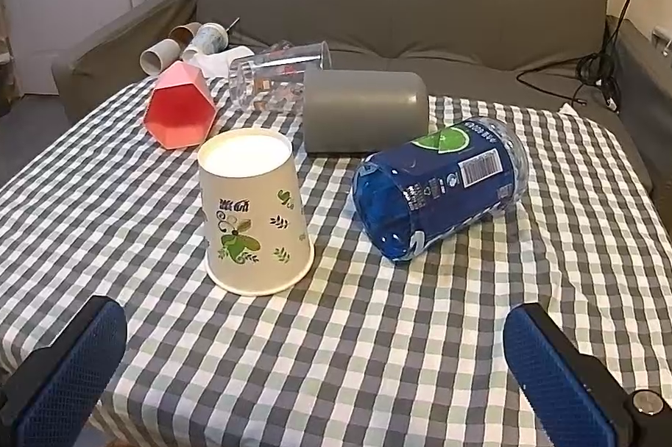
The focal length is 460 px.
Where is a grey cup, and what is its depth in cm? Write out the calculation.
Position in the image: (366, 110)
Opposite edges: (301, 108), (428, 115)
Apparent size = sqrt((428 - 301)^2 + (115 - 108)^2) = 127 px
Real size ≈ 10.2 cm
Depth = focal length * real size / apparent size = 460 * 10.2 / 127 = 36.9 cm
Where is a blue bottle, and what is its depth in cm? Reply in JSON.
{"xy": [437, 185], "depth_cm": 25.7}
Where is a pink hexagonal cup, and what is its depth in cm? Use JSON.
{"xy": [179, 113], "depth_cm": 39.5}
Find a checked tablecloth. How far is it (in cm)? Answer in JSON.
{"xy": [391, 361], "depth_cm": 22.3}
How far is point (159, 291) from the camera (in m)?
0.27
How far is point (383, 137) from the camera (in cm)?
36.5
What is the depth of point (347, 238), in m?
0.30
